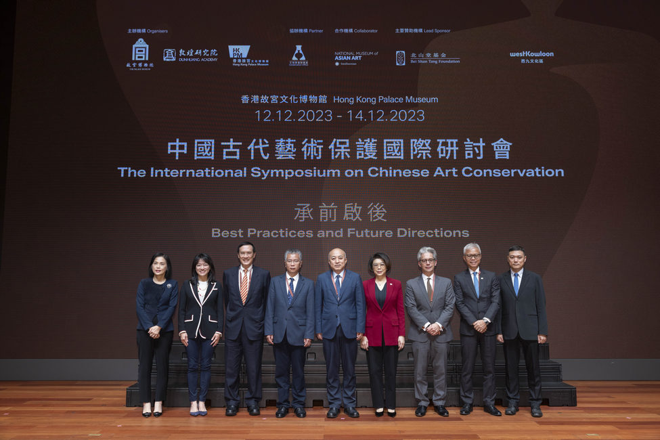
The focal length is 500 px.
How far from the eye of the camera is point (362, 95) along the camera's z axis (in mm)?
5168

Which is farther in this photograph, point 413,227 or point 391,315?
point 413,227

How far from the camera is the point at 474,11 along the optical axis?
522 cm

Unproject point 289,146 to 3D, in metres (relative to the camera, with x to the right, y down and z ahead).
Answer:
(-0.42, -0.76, 5.16)

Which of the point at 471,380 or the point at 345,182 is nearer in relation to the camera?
the point at 471,380

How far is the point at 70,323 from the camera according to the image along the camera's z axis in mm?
5137

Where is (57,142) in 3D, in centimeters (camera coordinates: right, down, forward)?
(-287, -81, 524)

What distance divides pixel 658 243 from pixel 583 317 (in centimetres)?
111

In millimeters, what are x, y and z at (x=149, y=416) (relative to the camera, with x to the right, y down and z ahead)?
(-1377, 1503, 3812)

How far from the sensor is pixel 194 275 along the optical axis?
13.2ft

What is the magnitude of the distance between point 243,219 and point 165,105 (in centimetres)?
144

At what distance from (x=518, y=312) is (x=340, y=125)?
8.25 ft

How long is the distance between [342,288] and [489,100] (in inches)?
106

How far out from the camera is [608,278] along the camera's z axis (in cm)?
512

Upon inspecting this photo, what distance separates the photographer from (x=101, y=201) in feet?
17.1

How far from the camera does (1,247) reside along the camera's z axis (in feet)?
17.0

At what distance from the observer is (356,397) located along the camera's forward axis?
4.05 meters

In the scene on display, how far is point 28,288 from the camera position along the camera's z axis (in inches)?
203

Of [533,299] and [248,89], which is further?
[248,89]

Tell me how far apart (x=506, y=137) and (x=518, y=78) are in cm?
65

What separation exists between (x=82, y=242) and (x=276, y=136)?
230cm
